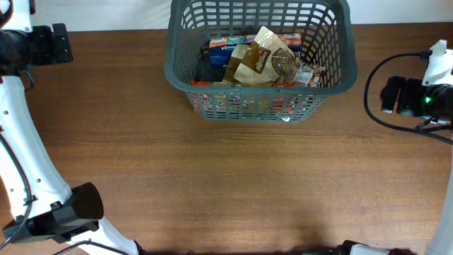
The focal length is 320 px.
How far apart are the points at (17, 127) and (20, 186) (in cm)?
7.6
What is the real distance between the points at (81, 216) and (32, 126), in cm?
13.9
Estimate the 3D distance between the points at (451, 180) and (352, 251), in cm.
30.9
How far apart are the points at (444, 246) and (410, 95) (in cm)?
27.4
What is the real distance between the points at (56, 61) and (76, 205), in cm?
27.6
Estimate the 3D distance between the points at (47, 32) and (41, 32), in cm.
0.9
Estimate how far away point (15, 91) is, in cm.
41.5
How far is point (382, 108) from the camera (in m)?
0.60
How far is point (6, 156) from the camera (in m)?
0.40
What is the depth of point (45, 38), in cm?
55.4
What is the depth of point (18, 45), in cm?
48.4
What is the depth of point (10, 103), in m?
0.40
